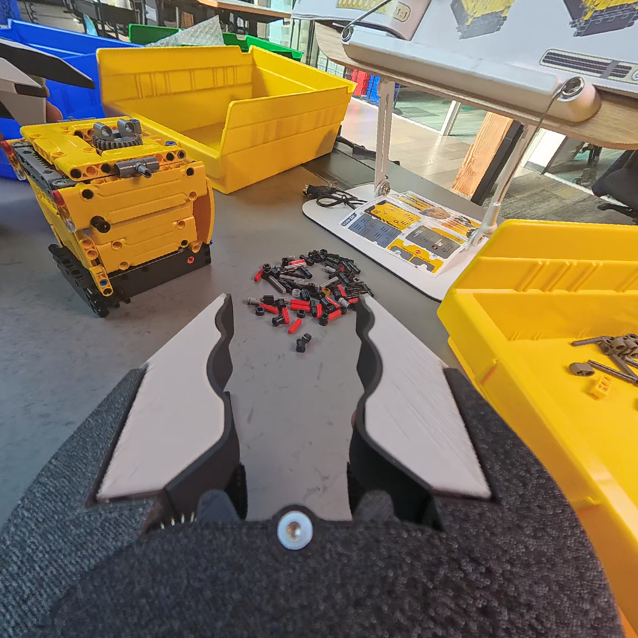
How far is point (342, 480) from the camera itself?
17.4 centimetres

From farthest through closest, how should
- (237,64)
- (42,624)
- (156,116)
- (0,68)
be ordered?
(237,64)
(156,116)
(0,68)
(42,624)

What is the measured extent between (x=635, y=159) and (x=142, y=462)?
8.386 feet

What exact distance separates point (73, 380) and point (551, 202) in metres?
3.330

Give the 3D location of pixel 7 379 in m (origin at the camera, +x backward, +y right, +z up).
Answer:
(-0.177, -0.190, -0.037)

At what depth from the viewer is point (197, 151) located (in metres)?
0.351

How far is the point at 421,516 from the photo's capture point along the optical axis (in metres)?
0.066

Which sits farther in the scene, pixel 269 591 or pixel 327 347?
pixel 327 347

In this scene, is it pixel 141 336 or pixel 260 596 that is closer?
pixel 260 596

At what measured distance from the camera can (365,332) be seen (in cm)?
11.5

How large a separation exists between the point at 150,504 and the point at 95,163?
191 mm

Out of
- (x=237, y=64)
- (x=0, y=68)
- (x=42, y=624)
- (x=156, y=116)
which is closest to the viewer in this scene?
(x=42, y=624)

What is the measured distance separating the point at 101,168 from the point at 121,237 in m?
0.042

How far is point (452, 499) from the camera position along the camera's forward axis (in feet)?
0.201

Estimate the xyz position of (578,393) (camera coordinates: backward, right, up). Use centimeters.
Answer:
(-24.7, 19.2, -5.6)

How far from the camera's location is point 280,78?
1.787 feet

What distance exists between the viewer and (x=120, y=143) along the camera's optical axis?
0.637 ft

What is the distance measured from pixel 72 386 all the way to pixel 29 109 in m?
0.240

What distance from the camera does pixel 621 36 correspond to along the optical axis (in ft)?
0.654

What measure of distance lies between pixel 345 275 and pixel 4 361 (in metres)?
0.265

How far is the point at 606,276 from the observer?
25.4 cm

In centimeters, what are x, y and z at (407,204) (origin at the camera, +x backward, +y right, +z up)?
(-43.2, 11.6, 15.2)
